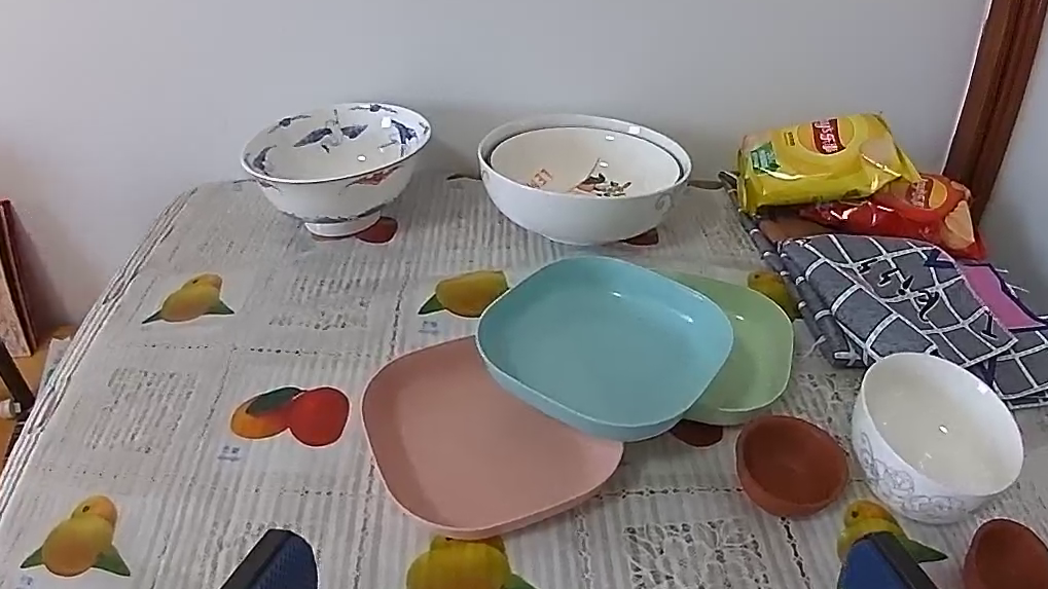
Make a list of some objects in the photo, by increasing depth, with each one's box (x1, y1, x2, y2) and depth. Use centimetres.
- pink plate: [361, 337, 623, 539], 37.3 cm
- small brown bowl: [736, 415, 848, 517], 37.8 cm
- large white bowl: [852, 354, 1023, 523], 38.6 cm
- blue plate: [477, 257, 733, 441], 41.0 cm
- green plate: [667, 272, 794, 426], 45.0 cm
- large white bowl: [479, 114, 691, 246], 50.9 cm
- yellow chip bag: [737, 114, 919, 215], 56.2 cm
- red snack bag: [799, 175, 986, 259], 56.8 cm
- blue floral white bowl: [242, 103, 432, 237], 59.4 cm

